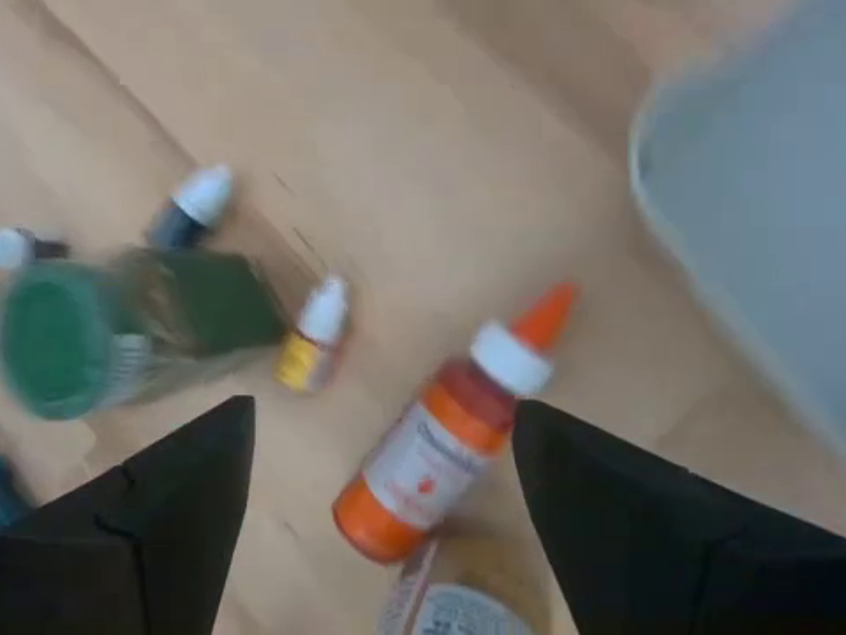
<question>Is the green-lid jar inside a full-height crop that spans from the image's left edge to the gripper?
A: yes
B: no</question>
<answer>A</answer>
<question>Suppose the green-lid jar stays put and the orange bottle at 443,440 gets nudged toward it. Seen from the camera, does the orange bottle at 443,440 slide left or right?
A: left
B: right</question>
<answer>A</answer>
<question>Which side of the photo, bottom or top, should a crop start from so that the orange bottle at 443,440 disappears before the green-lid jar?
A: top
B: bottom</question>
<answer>B</answer>
